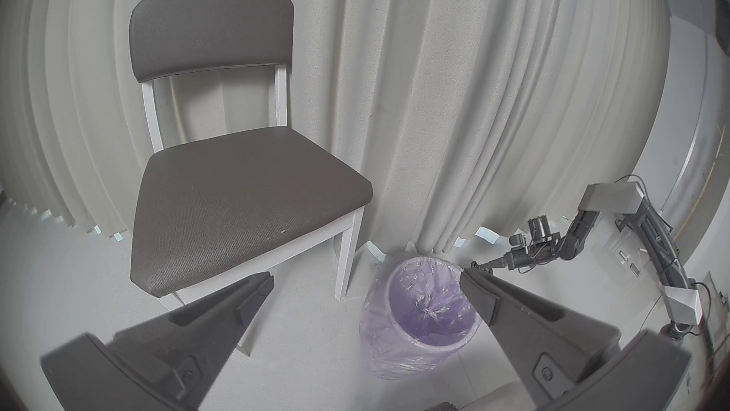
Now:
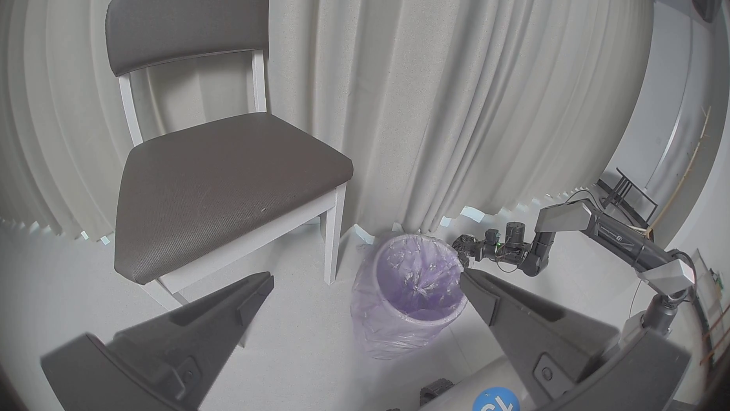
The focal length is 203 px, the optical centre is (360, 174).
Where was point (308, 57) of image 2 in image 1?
[331, 74]
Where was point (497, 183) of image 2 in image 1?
[514, 205]
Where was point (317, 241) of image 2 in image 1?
[329, 255]
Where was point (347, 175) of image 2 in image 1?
[367, 198]
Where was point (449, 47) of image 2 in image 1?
[473, 70]
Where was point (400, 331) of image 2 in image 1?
[408, 354]
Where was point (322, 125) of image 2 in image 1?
[342, 143]
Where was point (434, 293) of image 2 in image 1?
[444, 317]
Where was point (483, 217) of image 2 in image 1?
[497, 238]
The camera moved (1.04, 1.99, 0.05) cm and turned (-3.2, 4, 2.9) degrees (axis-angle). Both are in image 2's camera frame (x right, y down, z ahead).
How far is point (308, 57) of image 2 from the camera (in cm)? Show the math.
Match in image 1: (331, 74)
Lens distortion: too large to triangulate
Depth ≈ 43.8 cm
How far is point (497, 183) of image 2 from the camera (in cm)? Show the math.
Match in image 1: (514, 205)
Lens distortion: too large to triangulate
Depth ≈ 86.2 cm
